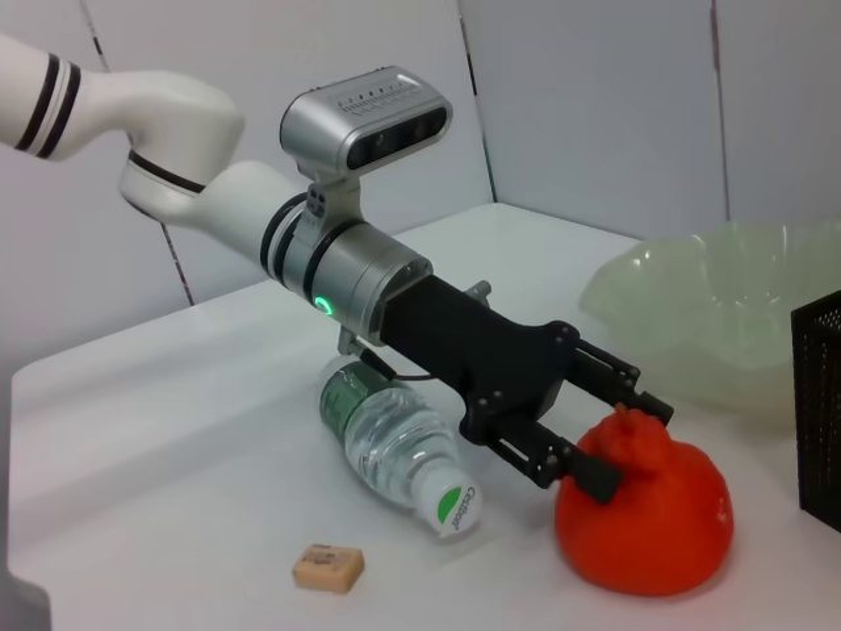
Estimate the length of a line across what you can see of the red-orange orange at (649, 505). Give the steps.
True span ~ 7.6 cm
Edge pixels: (613, 591), (678, 441)
Span in pixels = sqrt((678 - 613)**2 + (591 - 441)**2) = 163 px
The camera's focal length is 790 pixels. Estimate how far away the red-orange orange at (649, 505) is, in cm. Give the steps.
Distance from the camera = focal length * true span / span in pixels = 790 * 7.6 / 163 = 36.8 cm
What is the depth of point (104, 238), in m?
0.858
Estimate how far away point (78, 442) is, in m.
0.651
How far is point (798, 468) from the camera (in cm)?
39.2
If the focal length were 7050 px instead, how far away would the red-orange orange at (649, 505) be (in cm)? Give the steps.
Distance from the camera = focal length * true span / span in pixels = 7050 * 7.6 / 163 = 328.7 cm
